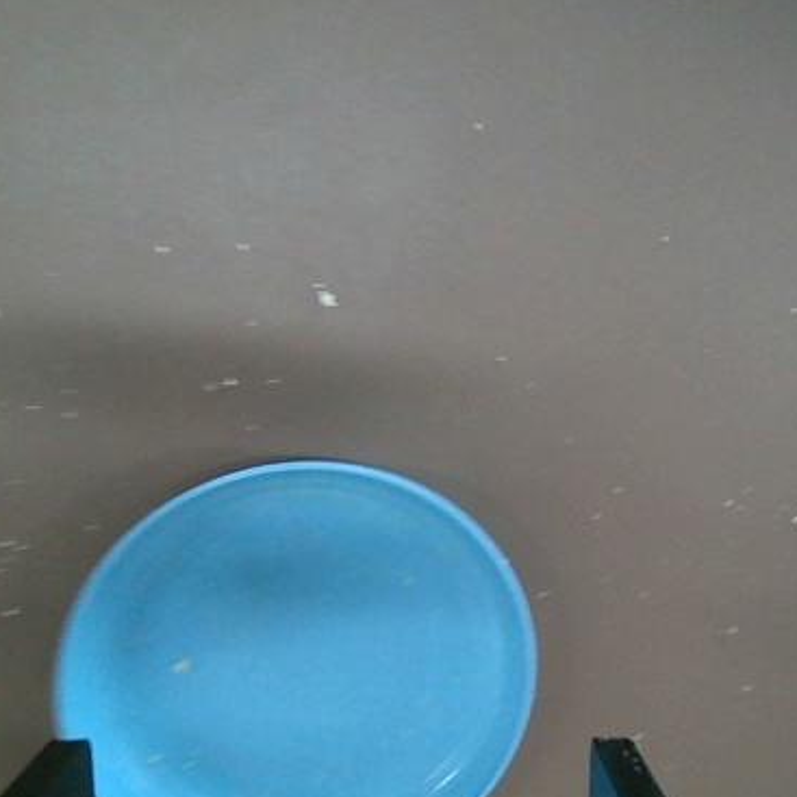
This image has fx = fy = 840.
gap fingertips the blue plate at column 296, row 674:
21 cm.
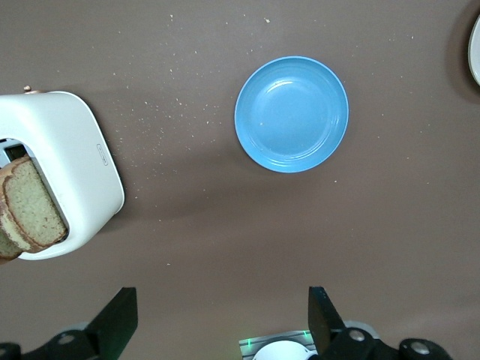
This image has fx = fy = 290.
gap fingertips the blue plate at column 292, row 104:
41 cm.
